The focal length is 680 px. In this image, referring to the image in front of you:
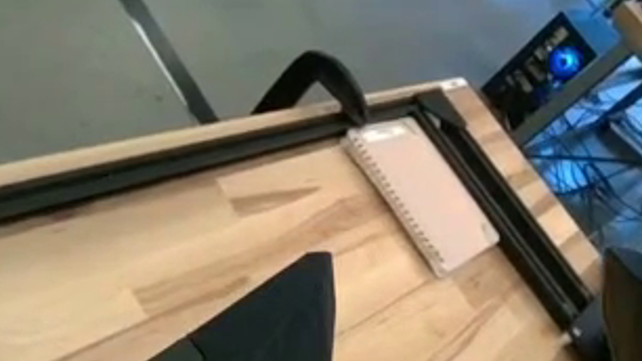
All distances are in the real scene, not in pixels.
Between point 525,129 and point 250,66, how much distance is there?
0.975 meters

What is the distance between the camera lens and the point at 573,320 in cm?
73.9

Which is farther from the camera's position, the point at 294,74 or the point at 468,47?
the point at 468,47

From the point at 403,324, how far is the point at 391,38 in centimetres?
237.6

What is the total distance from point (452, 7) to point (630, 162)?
1193 mm

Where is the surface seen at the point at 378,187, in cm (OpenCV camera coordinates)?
(6.2, 0.7, 70.6)

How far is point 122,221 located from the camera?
521 millimetres

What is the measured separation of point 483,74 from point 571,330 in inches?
100.81

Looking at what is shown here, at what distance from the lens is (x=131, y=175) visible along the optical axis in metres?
0.536

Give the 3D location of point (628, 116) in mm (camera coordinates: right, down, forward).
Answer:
(1477, -306, 3101)

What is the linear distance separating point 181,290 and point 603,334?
0.478 metres

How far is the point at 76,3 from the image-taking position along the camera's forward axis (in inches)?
76.23

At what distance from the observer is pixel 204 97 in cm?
199.5

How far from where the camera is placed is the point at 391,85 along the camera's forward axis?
2.639 m

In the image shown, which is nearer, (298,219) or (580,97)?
(298,219)

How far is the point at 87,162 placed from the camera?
20.36 inches

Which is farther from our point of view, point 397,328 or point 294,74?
point 294,74

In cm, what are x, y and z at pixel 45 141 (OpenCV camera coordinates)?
(-61.1, -8.9, 160.8)

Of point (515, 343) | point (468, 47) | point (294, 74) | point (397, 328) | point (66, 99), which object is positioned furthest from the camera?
point (468, 47)

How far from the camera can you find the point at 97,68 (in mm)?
1833

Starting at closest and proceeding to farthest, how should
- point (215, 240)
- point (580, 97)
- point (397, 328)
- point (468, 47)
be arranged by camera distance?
point (215, 240) < point (397, 328) < point (580, 97) < point (468, 47)

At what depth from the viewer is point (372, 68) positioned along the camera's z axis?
2632 mm

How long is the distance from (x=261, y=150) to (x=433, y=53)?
8.172 feet
